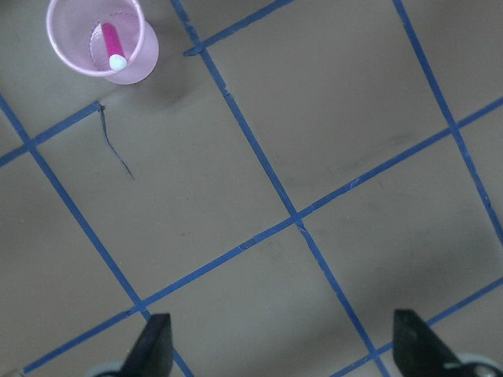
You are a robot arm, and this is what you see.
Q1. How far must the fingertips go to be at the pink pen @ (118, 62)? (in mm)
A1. The gap is 274 mm.

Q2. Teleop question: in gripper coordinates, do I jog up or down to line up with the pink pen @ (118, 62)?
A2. Go up.

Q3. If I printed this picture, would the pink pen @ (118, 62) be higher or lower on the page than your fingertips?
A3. In the picture, the pink pen @ (118, 62) appears higher than the fingertips.

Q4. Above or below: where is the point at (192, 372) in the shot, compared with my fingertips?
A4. The point at (192, 372) appears below the fingertips in the shot.

